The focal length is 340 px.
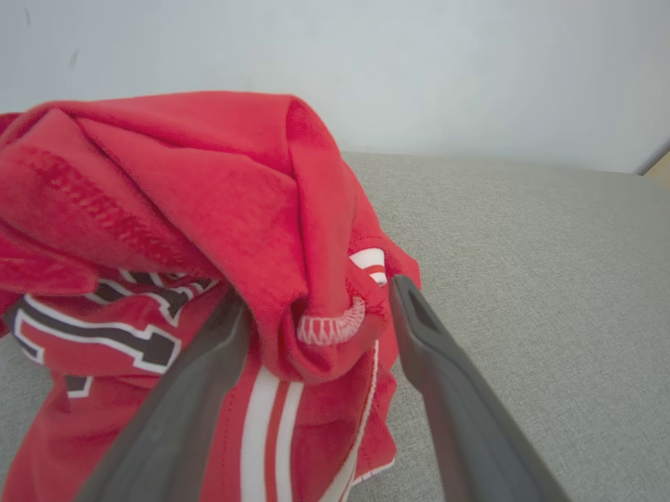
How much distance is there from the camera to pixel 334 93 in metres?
0.45

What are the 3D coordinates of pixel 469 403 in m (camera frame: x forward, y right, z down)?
(0.065, 0.027, 0.030)

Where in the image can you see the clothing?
[167,209]

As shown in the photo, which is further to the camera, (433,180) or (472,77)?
(472,77)

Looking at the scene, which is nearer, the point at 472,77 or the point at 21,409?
the point at 21,409

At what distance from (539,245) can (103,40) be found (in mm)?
455

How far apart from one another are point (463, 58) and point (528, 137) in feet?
0.69

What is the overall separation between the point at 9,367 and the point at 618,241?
0.47m

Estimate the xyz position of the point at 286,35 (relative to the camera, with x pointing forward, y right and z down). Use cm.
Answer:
(38.3, -5.2, -23.5)

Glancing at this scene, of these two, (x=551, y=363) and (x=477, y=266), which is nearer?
(x=551, y=363)

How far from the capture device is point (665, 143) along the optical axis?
2.125ft

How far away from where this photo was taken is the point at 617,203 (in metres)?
0.39

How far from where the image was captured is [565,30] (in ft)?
1.47

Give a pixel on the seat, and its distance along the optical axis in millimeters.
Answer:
(550, 279), 253 millimeters

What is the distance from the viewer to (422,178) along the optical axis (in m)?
0.31

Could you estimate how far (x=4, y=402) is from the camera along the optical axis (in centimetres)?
14.6

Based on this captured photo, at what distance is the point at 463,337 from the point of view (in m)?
0.20

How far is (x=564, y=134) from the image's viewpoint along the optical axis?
589mm

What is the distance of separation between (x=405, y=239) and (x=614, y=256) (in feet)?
0.69
